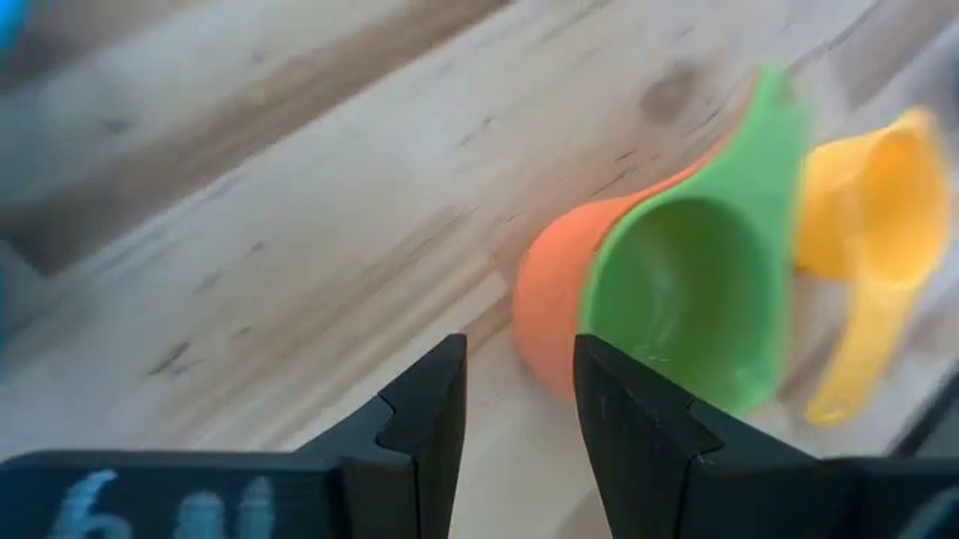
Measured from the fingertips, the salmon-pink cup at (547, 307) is 46 mm away.
